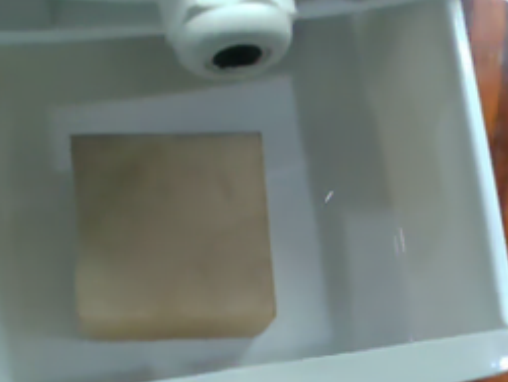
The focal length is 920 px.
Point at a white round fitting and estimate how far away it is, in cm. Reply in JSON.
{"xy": [228, 17], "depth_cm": 18.1}
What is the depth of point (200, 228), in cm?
27.4
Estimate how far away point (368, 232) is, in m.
0.337
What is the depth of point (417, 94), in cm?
29.5
